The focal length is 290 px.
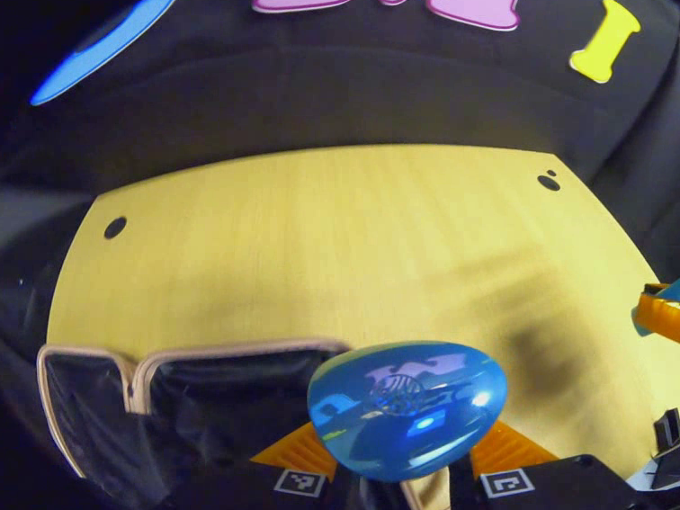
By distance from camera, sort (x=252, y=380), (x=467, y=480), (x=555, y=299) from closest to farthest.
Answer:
(x=467, y=480) < (x=252, y=380) < (x=555, y=299)

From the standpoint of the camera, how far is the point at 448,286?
0.34 metres

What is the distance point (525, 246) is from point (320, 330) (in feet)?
1.09

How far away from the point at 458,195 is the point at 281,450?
0.46 m

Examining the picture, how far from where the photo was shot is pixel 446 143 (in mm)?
517

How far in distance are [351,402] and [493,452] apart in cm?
6.0

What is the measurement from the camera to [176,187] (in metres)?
0.48

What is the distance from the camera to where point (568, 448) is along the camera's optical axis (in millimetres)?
185

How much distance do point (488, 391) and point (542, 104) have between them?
2.037 feet

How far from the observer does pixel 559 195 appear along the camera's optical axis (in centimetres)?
46.3

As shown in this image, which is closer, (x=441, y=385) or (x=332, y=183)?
(x=441, y=385)

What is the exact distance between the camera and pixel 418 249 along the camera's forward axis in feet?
1.24

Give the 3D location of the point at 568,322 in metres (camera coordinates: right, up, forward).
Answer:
(0.304, -0.103, 0.296)

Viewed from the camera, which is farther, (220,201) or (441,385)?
(220,201)

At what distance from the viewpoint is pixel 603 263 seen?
1.164ft

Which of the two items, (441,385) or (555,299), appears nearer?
(441,385)

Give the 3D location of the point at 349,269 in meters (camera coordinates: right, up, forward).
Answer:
(0.011, -0.020, 0.359)

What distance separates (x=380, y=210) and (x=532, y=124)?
16.34 inches

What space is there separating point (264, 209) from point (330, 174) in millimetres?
129

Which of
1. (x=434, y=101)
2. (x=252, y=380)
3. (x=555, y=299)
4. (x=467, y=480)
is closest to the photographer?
(x=467, y=480)

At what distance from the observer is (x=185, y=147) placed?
414mm

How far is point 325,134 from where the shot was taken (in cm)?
46.1

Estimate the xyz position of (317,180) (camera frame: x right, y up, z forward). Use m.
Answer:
(-0.040, 0.137, 0.463)
